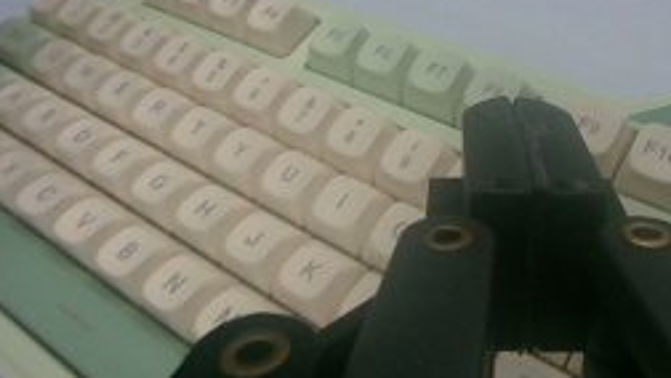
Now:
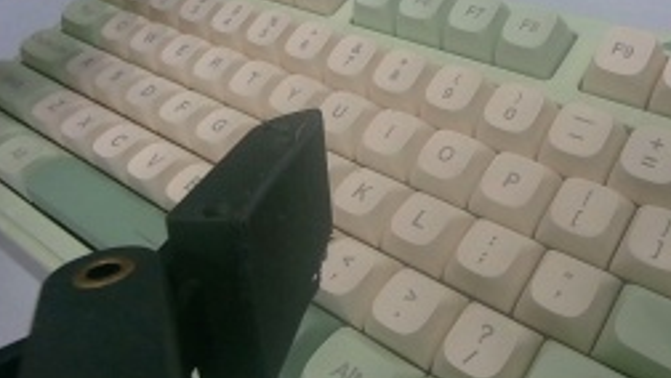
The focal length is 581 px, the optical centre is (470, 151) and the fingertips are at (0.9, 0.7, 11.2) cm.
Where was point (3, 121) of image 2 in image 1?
out of view
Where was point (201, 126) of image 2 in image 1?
[138, 182]
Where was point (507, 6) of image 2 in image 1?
[470, 66]
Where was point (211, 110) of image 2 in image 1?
[151, 163]
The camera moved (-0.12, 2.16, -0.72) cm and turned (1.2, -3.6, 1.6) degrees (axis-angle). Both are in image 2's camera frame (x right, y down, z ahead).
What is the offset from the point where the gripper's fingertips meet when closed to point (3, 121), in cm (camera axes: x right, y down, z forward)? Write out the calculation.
In image 1: out of view, so can't triangulate
Depth by eye: about 19.4 cm
Right of the camera: about -15.8 cm
Down from the camera: about -1.0 cm
From the fingertips = (right, down, depth) - fingertips = (-15.8, -1.0, 19.4) - (0.9, 0.7, 11.2) = (-16.7, -1.7, 8.2) cm
If I closed now, would that point be between the fingertips? no
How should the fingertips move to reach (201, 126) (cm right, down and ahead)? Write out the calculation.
In image 1: (138, 182)
Lens distortion: small
With the camera's turn undone = (138, 182) rotated by (-1.2, 3.6, -1.6) degrees = (185, 201)
Parallax in y = 201 - 126 = 75 px
Pixels from centre = 201 - 151 = 50 px
Depth = (focal length * move down - pixels from centre * move ahead) / parallax = (581 * 2.16 - 50 * (-0.72)) / 75 = (1254.96 - (-36)) / 75 = 1290.96 / 75 = 17.2 cm
Right of the camera = (x - centre x) * depth / focal length = (201 - 470) * 17.2 / 581 = -8.0 cm
Down from the camera = (y - centre y) * depth / focal length = (126 - 151) * 17.2 / 581 = -0.7 cm
From the fingertips = (right, down, depth) - fingertips = (-8.0, -0.7, 17.2) - (0.9, 0.7, 11.2) = (-8.9, -1.4, 6.0) cm
If I closed now, would that point be between the fingertips? no
